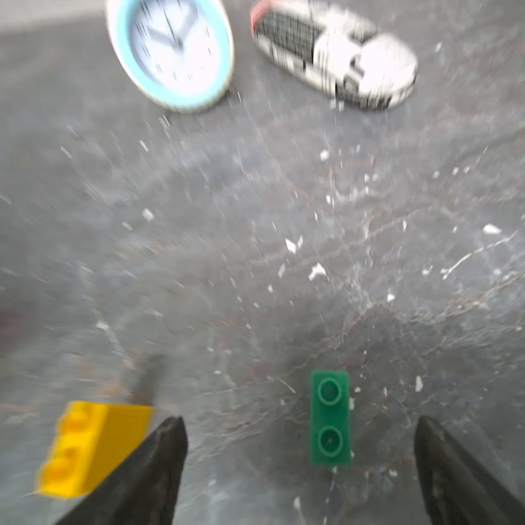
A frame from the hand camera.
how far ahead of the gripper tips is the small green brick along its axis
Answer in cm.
1.5
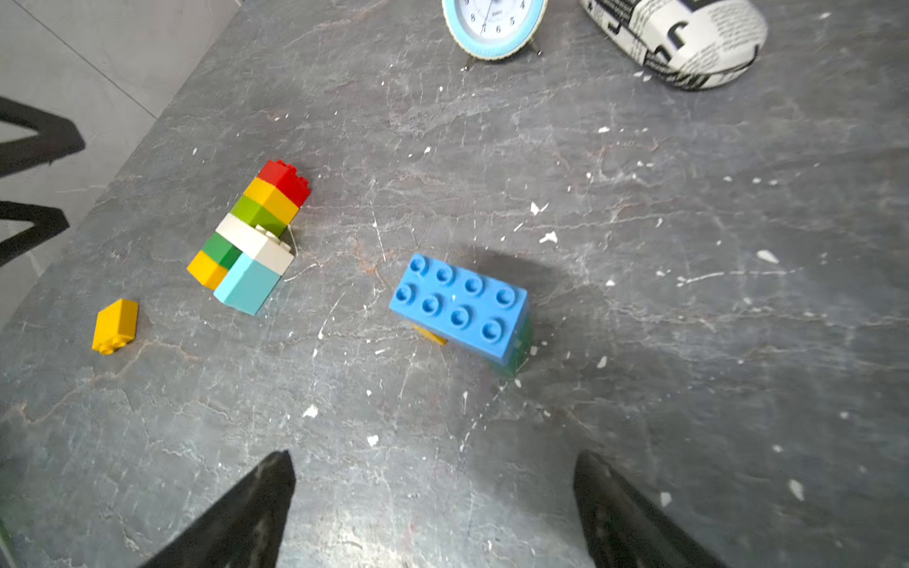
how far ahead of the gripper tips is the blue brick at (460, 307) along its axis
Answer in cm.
6.7
